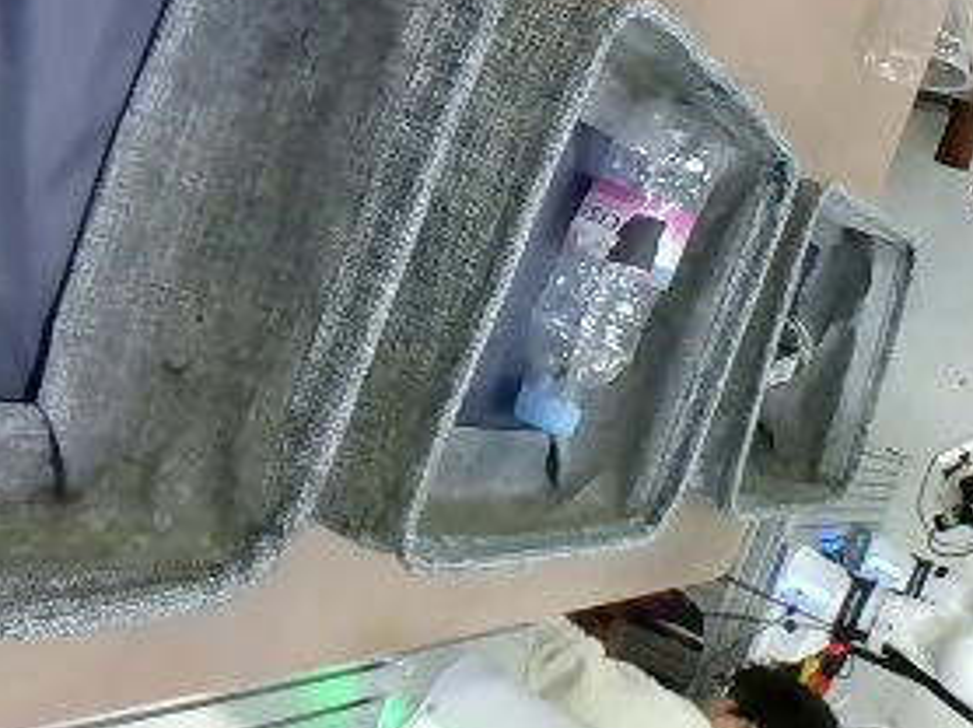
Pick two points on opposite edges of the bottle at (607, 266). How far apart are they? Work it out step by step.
True size ≈ 5.1 cm
Edge pixels: (565, 247), (661, 291)
Size in the image = √((661 - 565)² + (291 - 247)²) = 106 px
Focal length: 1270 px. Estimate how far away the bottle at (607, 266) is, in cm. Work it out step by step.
Depth = focal length × true size / size in the image = 1270 × 5.1 / 106 = 61.1 cm
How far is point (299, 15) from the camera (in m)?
0.351
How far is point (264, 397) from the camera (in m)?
0.357
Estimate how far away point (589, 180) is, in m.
0.595
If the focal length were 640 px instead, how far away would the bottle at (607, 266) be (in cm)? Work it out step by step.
Depth = focal length × true size / size in the image = 640 × 5.1 / 106 = 30.8 cm
